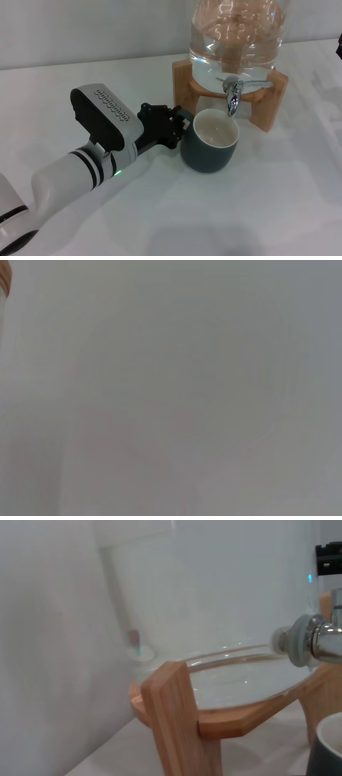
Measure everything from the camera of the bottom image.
What distance separates point x=279, y=651 from the camera in inches? A rough figure will do. Answer in a sentence.
=> It's roughly 8 inches from the lens.
Which is farther away in this picture, the faucet at x=319, y=635 or point x=29, y=609? Tell me briefly.
=> Point x=29, y=609.
Roughly how much farther back than point x=17, y=557 is point x=74, y=546 in inches? A rough figure will do. Tell me briefly.
=> 2 inches more distance.
How much is the distance from the faucet at x=319, y=635 to point x=74, y=546 in inches? A rough figure will do. Answer in a sentence.
=> It comes to 11 inches.
the depth at point x=70, y=613 in inches? A rough figure will do. Answer in a sentence.
=> The camera is 14 inches from point x=70, y=613.
Depth ordering question: point x=209, y=674 in front of point x=90, y=711 relative to the camera?
=> Yes
Please compute the straight-line distance between point x=70, y=613 and point x=209, y=674. Use inches. A rough figure will do. Tell me briefly.
=> 7 inches
